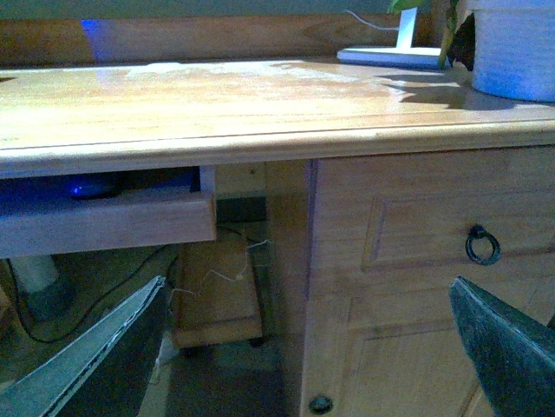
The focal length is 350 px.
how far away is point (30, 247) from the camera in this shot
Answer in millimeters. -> Around 326 millimeters.
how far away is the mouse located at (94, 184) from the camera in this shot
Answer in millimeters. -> Around 325 millimeters.
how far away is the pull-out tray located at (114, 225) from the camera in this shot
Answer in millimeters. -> Around 329 millimeters.
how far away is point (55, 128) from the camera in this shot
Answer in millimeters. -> Around 347 millimeters.
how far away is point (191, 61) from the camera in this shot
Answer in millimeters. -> Around 736 millimeters.
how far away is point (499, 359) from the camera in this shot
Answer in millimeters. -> Around 82 millimeters.
